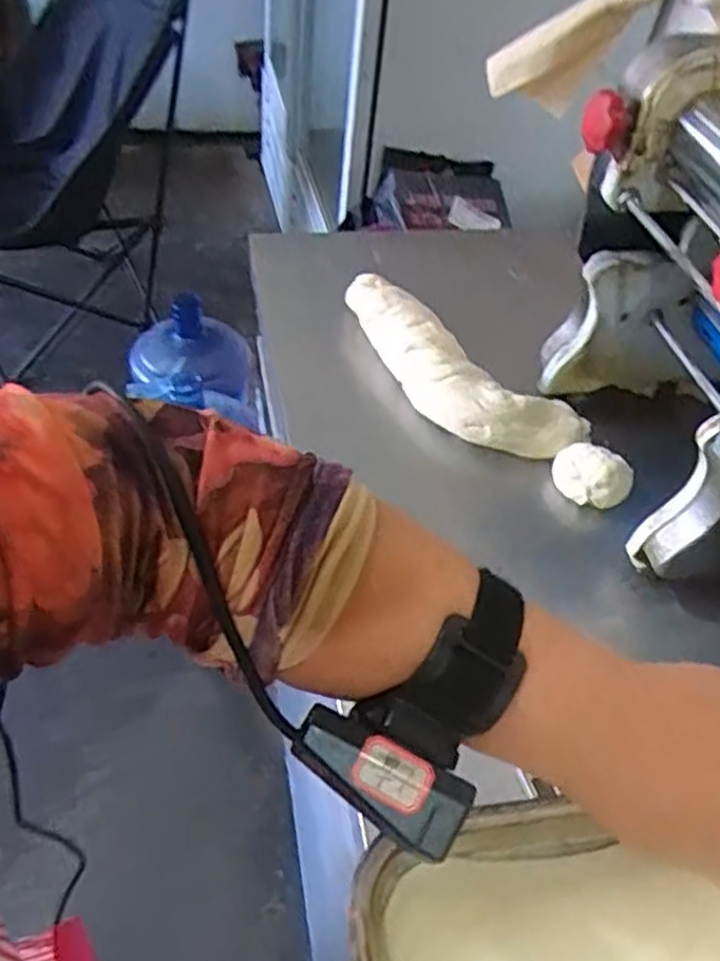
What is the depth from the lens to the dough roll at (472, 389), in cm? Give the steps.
Edges: (353, 280), (584, 442)
Physical size across the view ≈ 29.8 cm
Apparent size = √((584 − 353)² + (442 − 280)²) = 282 px
Focal length ≈ 770 px
Depth = focal length × physical size ÷ apparent size = 770 × 29.8 ÷ 282 = 81.4 cm
